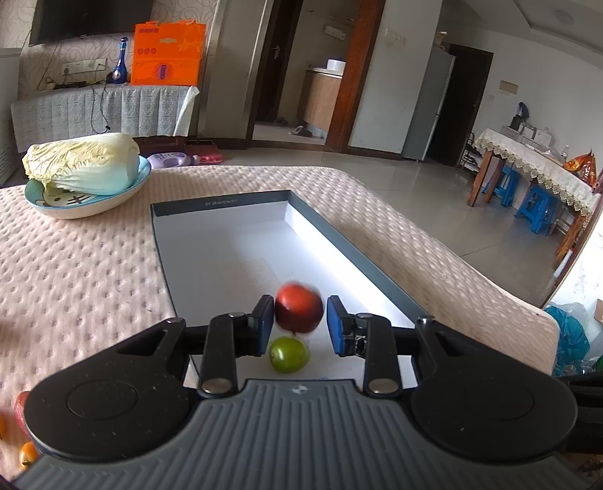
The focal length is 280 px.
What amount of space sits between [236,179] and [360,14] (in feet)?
8.649

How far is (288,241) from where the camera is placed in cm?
33.1

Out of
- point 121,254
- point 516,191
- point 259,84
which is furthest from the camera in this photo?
point 516,191

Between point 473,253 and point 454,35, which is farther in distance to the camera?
point 454,35

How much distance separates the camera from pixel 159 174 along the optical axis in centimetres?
41.1

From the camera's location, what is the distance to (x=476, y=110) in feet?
10.979

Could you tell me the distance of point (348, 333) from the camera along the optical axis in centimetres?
10.7

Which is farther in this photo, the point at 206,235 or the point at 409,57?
the point at 409,57

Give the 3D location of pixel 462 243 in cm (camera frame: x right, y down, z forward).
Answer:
(111.3, 5.0, 170.7)

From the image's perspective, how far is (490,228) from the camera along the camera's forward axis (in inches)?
81.75

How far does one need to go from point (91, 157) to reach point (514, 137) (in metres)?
4.149

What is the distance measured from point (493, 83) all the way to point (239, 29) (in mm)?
3696

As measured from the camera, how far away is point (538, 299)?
133.0 cm

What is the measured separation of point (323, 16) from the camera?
108.82 inches

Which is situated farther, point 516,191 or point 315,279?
point 516,191

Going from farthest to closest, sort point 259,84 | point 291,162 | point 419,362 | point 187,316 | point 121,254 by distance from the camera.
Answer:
point 291,162 → point 259,84 → point 121,254 → point 187,316 → point 419,362

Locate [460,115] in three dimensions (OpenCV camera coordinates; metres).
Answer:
(2.387, -1.810, 3.445)

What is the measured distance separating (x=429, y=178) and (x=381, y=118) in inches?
33.61

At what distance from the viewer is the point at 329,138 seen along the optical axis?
2.779m

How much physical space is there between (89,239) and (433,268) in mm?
429

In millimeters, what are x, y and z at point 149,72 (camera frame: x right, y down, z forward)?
(-855, -921, 1219)

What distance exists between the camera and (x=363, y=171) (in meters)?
2.428

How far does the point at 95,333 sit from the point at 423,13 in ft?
10.988
